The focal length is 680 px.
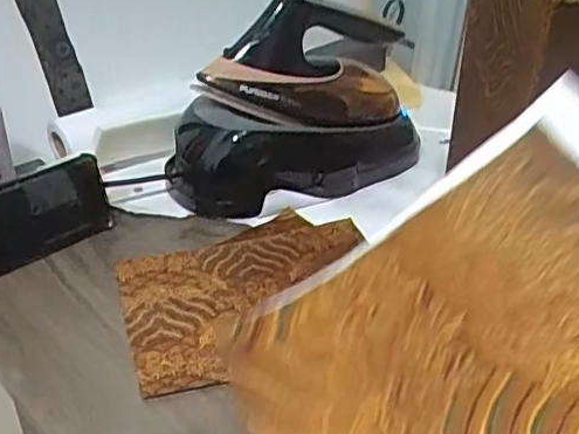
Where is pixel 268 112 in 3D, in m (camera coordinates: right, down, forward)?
(-0.023, -0.113, 0.740)

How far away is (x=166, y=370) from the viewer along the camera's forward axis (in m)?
0.528

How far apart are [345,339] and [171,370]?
329 millimetres

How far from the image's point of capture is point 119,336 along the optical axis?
22.19 inches

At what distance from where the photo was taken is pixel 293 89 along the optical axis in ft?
2.410

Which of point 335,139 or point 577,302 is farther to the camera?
point 335,139

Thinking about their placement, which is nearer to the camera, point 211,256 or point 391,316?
point 391,316

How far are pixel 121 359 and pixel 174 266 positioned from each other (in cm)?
12.7

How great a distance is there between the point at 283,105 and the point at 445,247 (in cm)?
52.7

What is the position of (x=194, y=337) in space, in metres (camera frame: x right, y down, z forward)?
(-0.078, 0.099, 0.558)

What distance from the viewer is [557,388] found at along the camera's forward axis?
19.4 cm

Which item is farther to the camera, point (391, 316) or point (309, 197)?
point (309, 197)

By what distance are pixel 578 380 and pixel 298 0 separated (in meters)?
0.573

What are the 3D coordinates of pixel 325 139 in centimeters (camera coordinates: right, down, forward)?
(4.0, -8.5, 75.5)

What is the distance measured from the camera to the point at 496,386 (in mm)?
202

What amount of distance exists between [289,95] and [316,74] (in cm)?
3.7

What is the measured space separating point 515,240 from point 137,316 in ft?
1.420

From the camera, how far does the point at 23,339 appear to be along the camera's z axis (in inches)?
22.30

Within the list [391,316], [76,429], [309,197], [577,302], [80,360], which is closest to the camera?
[577,302]

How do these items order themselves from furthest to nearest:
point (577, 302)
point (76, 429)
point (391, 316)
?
point (76, 429) > point (391, 316) > point (577, 302)

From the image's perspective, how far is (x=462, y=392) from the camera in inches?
8.11

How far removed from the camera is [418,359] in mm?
216

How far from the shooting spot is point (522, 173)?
0.218m
